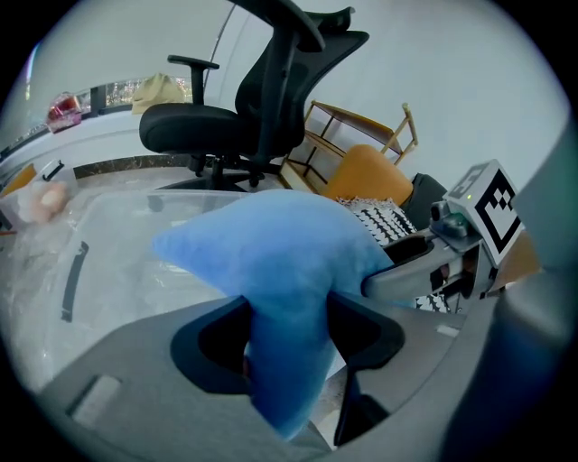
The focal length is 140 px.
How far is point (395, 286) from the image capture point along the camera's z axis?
0.097 metres

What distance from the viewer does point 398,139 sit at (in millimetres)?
625

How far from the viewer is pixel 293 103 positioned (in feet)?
1.195

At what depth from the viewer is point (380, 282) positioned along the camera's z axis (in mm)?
106

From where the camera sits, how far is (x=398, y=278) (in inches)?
3.72
